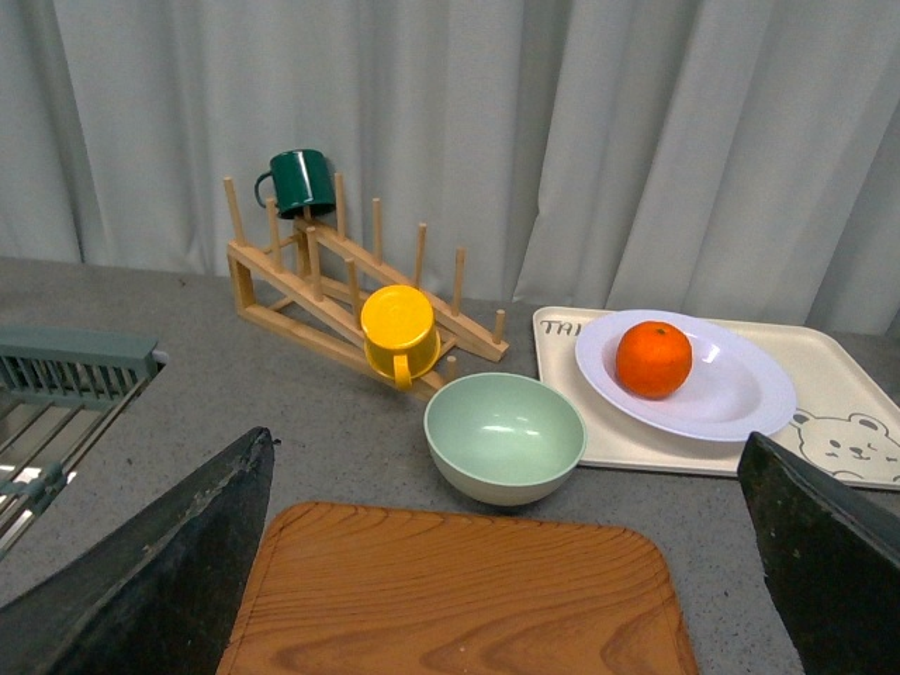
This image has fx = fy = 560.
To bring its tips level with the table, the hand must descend 29.8 centimetres.
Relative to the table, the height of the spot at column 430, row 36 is 31.8 centimetres.
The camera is 36.8 centimetres above the table.
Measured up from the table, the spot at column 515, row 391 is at 4.6 centimetres.
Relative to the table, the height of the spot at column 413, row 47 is 30.6 centimetres.
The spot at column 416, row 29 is 32.4 centimetres above the table.
